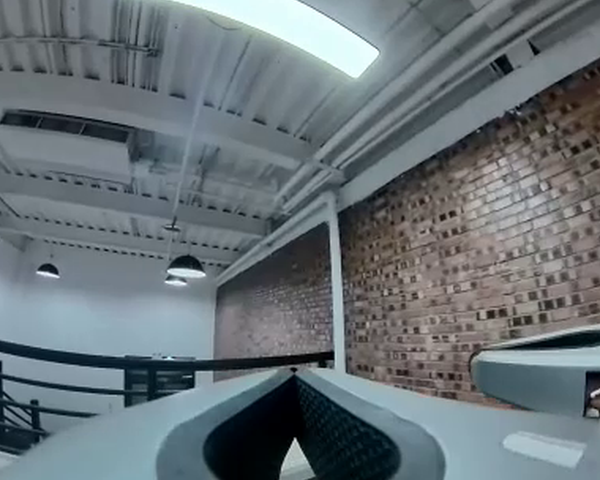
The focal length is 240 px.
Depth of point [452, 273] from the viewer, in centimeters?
about 139.4 centimeters
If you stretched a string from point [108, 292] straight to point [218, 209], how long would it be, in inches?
about 148.7 inches
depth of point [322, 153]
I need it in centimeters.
about 196.8 centimeters
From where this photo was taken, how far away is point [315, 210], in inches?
about 114.2 inches
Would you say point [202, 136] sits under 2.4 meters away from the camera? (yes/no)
yes
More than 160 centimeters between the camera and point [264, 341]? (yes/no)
yes
